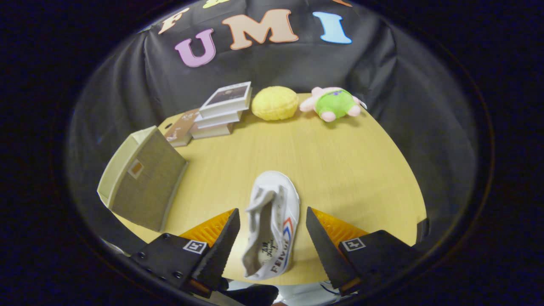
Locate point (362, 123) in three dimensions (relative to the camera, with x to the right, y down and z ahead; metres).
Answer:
(0.301, -0.139, 0.402)

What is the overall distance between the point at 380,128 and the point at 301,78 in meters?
0.519

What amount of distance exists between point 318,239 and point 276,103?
42.4 centimetres

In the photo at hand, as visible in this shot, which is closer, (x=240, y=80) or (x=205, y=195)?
(x=205, y=195)

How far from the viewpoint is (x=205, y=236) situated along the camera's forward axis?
0.270ft

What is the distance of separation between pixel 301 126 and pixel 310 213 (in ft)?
1.176

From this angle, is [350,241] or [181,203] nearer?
[350,241]

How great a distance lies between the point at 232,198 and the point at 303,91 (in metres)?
0.723

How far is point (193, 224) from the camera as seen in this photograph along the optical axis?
0.257 m

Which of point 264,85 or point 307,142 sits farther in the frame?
point 264,85

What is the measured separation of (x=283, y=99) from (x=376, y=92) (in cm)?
63.1

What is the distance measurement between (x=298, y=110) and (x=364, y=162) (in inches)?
13.10

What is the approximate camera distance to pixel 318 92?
1.423 ft

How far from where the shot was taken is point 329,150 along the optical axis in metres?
0.352

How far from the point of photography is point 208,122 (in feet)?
1.416

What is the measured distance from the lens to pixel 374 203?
23.3 cm

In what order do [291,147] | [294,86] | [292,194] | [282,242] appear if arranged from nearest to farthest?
[282,242] < [292,194] < [291,147] < [294,86]

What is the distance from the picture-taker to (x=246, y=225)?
25.0cm

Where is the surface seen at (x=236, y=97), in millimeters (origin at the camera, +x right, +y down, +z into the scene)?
(-136, -243, 429)

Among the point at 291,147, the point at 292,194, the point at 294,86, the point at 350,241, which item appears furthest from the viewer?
the point at 294,86

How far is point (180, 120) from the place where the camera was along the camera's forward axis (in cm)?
57.7

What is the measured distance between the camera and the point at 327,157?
0.338 meters

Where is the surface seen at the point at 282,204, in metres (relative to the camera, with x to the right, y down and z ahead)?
(0.014, 0.096, 0.240)
